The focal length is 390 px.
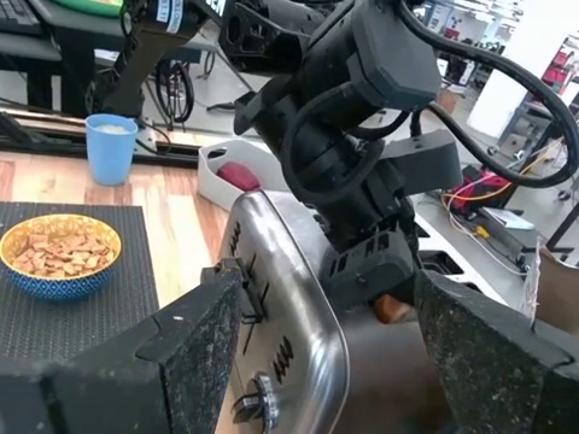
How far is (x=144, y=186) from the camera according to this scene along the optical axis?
2.343ft

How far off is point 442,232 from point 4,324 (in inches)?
117.45

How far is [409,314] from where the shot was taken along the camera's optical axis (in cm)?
32.1

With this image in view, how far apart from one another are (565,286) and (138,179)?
26.38 inches

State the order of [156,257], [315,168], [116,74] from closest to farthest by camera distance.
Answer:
[315,168] → [156,257] → [116,74]

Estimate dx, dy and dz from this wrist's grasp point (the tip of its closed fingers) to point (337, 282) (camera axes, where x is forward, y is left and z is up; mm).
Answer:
(184, -23, -30)

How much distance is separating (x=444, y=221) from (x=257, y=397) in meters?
3.127

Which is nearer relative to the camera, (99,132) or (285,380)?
(285,380)

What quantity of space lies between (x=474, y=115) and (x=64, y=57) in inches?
213.48

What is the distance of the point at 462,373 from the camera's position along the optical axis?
84mm

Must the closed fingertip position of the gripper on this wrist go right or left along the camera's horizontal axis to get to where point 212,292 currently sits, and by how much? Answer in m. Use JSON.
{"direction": "left", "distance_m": 0.030}

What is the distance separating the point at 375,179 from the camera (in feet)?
0.932

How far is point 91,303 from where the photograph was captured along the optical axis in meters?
0.464

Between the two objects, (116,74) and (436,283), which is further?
(116,74)

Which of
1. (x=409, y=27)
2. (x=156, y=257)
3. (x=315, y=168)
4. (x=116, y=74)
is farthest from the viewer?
(x=116, y=74)

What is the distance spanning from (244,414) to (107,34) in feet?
3.393

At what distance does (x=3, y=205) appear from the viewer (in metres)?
0.560

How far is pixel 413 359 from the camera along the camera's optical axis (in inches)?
11.70

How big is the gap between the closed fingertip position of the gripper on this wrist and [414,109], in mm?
171

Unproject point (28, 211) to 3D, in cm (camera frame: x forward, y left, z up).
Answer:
(56.6, 37.7, 0.8)

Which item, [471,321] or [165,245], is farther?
[165,245]

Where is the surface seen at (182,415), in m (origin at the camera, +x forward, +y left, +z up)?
(0.070, 0.019, -0.036)

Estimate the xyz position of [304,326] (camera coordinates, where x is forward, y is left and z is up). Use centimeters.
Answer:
(29.9, -1.2, -8.4)

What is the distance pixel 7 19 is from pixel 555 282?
4.275ft

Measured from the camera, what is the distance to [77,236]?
0.502m

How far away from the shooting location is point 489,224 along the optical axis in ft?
10.253

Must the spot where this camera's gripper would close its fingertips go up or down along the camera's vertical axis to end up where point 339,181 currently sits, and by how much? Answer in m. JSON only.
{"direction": "up", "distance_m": 0.045}
